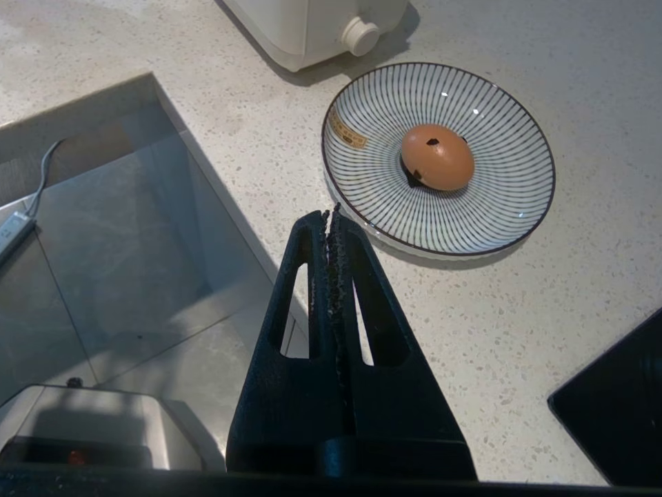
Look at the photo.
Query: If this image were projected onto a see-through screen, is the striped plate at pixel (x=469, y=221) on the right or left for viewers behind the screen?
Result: left
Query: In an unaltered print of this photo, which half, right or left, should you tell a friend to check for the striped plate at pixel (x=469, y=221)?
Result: right
